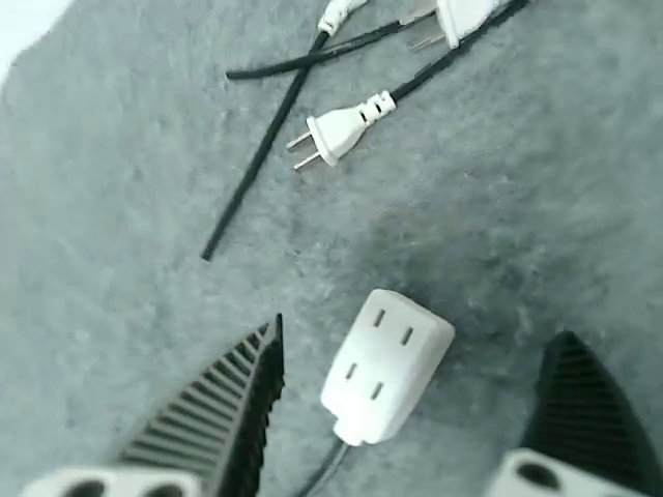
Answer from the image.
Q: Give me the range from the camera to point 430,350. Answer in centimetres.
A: It's 16.1 cm away.
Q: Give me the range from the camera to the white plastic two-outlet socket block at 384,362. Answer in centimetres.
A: It's 16.4 cm away.
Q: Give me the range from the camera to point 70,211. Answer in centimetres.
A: It's 30.9 cm away.
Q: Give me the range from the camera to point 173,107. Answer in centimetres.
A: It's 28.9 cm away.
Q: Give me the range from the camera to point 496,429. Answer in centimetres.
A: It's 16.3 cm away.
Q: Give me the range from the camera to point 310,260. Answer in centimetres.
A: It's 21.5 cm away.
